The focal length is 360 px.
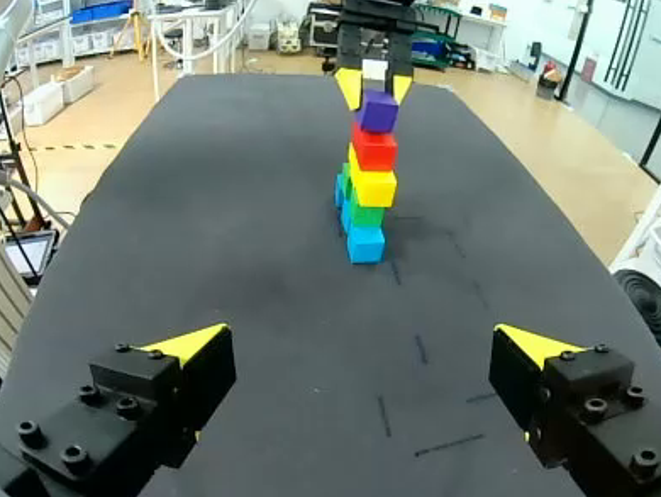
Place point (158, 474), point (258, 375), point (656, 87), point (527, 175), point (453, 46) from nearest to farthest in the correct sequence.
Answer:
1. point (158, 474)
2. point (258, 375)
3. point (527, 175)
4. point (656, 87)
5. point (453, 46)

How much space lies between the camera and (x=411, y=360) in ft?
0.937

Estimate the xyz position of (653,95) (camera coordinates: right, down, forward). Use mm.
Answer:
(3182, -1436, 2219)

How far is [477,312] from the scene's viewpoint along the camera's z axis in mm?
324

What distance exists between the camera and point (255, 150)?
0.509 metres

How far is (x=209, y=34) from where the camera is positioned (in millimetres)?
3174

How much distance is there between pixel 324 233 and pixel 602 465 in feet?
1.183

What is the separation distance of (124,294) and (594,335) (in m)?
0.478

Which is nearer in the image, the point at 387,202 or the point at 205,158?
the point at 387,202

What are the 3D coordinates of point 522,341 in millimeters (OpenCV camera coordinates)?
(54, 28, 90)

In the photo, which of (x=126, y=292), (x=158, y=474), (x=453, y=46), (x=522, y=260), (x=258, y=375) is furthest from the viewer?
(x=453, y=46)

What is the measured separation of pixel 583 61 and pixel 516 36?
3.801ft

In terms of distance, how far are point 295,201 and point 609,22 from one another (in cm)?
449.1

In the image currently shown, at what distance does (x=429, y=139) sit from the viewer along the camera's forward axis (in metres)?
0.587

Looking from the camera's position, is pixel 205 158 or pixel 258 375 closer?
pixel 258 375

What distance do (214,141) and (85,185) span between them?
1.592m

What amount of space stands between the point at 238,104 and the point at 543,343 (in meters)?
0.661

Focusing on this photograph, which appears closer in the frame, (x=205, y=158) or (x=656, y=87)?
(x=205, y=158)

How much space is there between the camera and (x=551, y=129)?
9.043 ft

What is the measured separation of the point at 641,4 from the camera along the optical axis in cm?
196.5

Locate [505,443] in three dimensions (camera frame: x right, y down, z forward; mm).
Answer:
(130, 159, 227)

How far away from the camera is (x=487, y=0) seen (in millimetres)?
3542

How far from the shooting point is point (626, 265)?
1.220 metres
